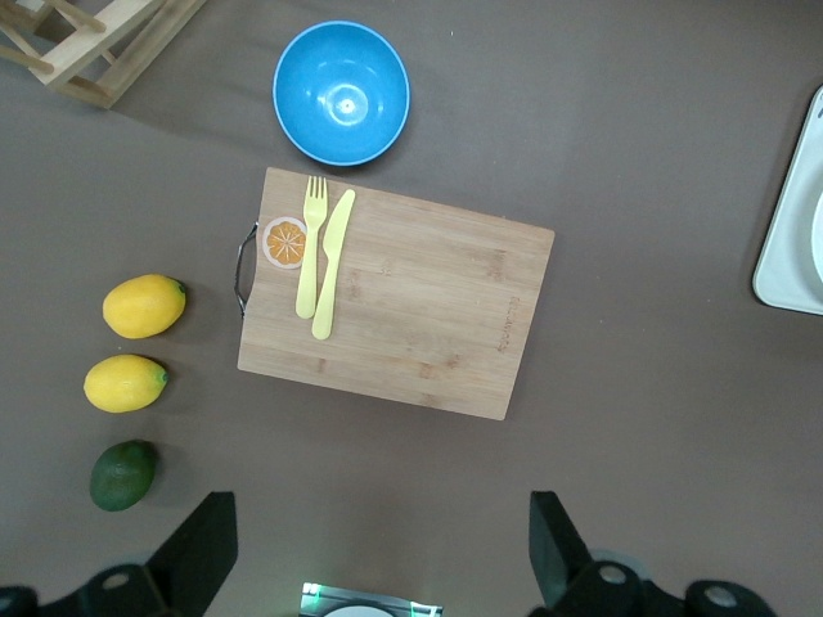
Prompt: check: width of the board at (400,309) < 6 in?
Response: no

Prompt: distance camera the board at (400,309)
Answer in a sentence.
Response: The camera is separated from the board at (400,309) by 23 in.

